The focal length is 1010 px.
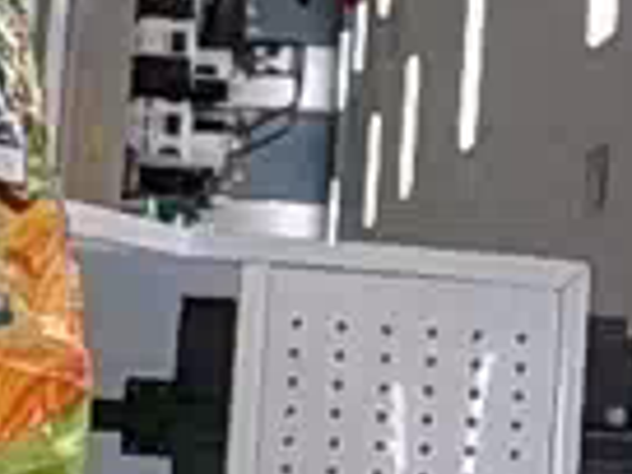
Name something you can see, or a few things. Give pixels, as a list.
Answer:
- green bag [11, 383]

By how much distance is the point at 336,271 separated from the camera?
0.572 meters

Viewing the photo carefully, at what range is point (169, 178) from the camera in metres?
8.630

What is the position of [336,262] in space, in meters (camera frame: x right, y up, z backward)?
(0.010, -0.015, -0.569)

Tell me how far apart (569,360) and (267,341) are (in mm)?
170

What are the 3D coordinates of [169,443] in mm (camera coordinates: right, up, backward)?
(-214, -302, -1439)

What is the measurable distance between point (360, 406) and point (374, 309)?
5.5 centimetres

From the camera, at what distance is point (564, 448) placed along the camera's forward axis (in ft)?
1.892

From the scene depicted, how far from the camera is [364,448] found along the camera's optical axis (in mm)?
562

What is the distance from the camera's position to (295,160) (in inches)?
339.83

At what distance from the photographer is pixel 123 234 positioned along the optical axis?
19.90 inches

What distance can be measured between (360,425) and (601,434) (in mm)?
1012

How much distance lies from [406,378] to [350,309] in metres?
0.050

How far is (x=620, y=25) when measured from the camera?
4.263 meters

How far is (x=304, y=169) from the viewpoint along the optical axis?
28.325 ft
